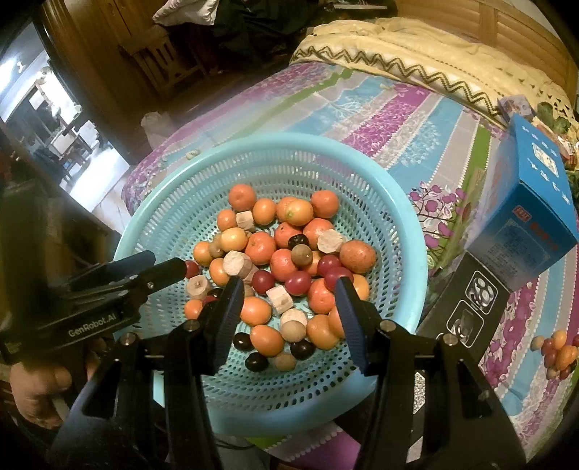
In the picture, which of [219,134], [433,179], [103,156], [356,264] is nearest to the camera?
[356,264]

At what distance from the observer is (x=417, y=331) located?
0.439ft

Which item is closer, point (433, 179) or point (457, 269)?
point (457, 269)

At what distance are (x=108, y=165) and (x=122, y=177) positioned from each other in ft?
2.241

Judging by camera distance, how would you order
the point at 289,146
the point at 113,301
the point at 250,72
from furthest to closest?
the point at 250,72 > the point at 289,146 > the point at 113,301

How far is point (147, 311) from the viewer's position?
22.4cm

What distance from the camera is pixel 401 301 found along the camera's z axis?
0.152 m

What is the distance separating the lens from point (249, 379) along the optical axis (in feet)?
0.677

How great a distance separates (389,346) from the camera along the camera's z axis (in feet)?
0.208

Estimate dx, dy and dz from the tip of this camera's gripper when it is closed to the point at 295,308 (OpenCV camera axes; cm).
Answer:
(1.0, 5.3, 11.4)

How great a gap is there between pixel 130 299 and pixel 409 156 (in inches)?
17.44

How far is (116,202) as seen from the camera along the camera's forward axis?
54.81 inches

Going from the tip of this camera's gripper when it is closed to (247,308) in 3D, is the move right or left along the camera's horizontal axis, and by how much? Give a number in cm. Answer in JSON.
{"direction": "left", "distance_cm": 4.4}

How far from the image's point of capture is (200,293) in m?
0.267

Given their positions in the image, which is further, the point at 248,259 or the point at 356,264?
the point at 248,259

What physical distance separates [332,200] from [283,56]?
1.187 meters

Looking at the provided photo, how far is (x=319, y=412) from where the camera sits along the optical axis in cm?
11.2

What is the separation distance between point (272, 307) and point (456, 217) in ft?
0.988

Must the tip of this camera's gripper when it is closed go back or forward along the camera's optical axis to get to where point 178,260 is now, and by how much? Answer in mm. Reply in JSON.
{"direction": "forward", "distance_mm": 31}

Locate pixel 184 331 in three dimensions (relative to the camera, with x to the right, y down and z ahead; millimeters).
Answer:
(-38, 38, 71)

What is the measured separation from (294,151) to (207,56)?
1.177 meters

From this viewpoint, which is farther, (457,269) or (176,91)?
(176,91)

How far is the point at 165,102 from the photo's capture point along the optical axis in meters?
1.030

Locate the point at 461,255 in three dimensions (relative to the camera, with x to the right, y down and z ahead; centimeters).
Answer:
(16.5, 2.4, 15.9)

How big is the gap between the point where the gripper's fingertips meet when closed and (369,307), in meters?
0.053

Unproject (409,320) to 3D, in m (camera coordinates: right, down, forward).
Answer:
(0.091, 0.067, 0.136)

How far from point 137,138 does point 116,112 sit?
0.792 feet
